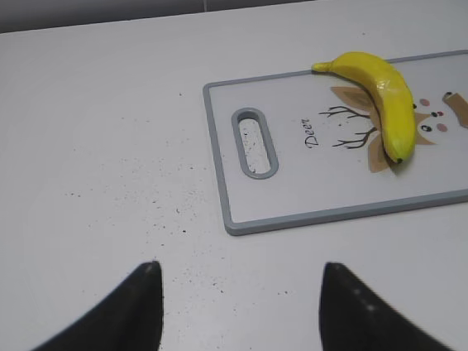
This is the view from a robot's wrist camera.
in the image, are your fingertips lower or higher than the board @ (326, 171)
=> Lower
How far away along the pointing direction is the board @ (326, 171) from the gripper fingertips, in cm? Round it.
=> Roughly 31 cm
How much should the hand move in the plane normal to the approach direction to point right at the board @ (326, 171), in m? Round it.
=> Right 0.09 m; down 0.07 m
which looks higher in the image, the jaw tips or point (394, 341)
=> The jaw tips
